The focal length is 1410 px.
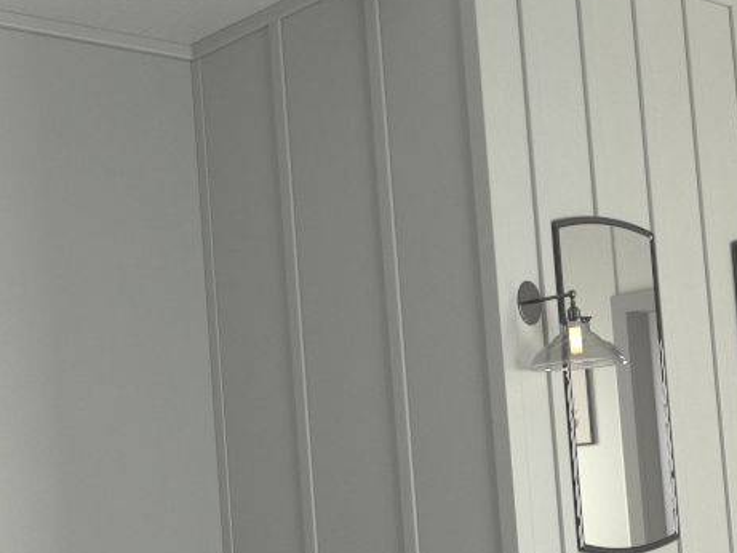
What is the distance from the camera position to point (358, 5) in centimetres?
389

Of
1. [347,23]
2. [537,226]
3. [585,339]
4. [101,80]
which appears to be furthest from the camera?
[101,80]

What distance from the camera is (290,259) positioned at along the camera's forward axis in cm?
403

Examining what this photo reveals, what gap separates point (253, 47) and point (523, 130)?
99 cm

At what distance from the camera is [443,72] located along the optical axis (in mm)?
3642

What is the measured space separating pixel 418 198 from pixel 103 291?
1005 millimetres

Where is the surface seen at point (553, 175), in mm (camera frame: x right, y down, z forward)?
(472, -256, 3680)

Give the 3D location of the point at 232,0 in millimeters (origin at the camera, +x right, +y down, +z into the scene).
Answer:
(-386, -777, 4077)

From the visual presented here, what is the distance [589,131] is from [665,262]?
437 millimetres

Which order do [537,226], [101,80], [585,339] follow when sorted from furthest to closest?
[101,80] > [537,226] > [585,339]

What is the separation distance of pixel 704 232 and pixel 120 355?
171cm

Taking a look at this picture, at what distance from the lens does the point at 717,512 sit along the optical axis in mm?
3947

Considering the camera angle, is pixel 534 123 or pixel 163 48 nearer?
pixel 534 123

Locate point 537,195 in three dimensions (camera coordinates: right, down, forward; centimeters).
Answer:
(42, -20, 360)

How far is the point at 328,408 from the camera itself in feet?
12.8

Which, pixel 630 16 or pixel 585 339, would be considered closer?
pixel 585 339

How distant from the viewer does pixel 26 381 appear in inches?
152

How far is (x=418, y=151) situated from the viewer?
3695 mm

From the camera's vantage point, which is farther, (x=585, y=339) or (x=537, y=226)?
(x=537, y=226)

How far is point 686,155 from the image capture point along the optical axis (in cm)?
410

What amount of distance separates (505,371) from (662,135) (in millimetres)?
997

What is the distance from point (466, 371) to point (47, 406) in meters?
1.20

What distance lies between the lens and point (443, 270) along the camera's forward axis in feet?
11.8
